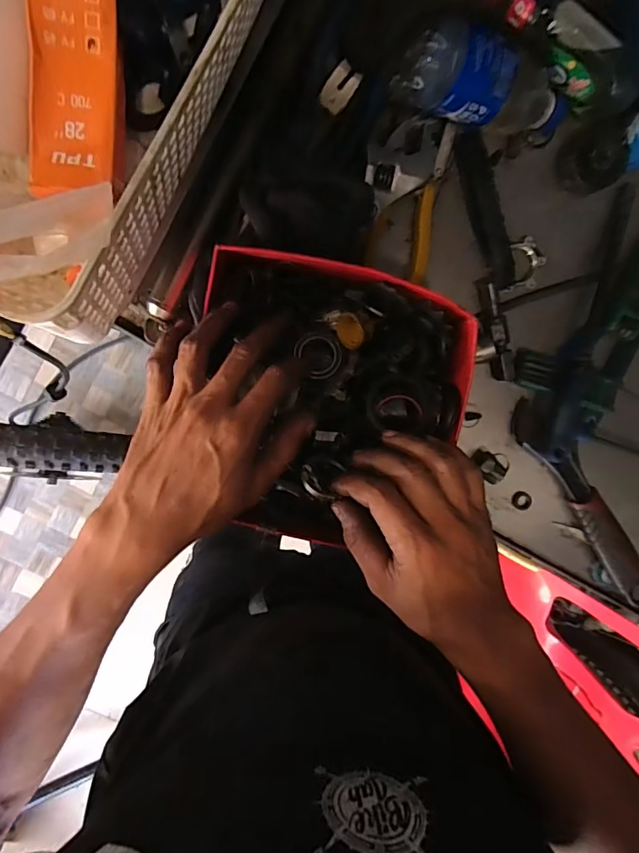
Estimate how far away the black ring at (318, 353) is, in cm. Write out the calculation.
Edges: (293, 354), (342, 354)
True size ≈ 3.7 cm
Size in pixels = 342 - 293 = 49 px
Focal length ≈ 480 px
Distance = focal length × true size / size in pixels = 480 × 3.7 / 49 = 36.2 cm
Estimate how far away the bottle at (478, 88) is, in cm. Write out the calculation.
Edges: (402, 55), (566, 113)
True size ≈ 14.7 cm
Size in pixels = √((566 - 402)² + (113 - 55)²) = 174 px
Distance = focal length × true size / size in pixels = 480 × 14.7 / 174 = 40.6 cm
